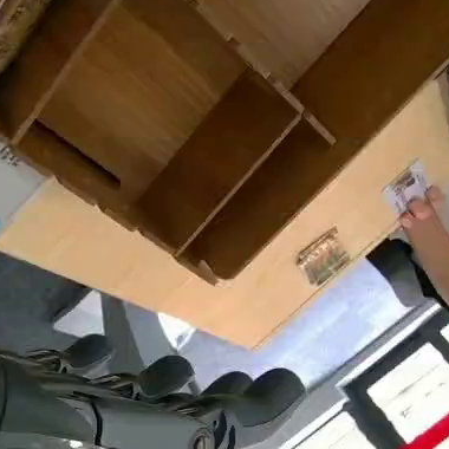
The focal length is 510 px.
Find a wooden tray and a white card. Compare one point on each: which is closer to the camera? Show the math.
Wooden tray: pixel (200, 85), depth ≈ 28.1 cm
White card: pixel (409, 186), depth ≈ 58.3 cm
Depths: 28.1 < 58.3
Answer: wooden tray
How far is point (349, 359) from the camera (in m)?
3.390
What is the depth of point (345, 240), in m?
0.610
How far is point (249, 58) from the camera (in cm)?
23.2
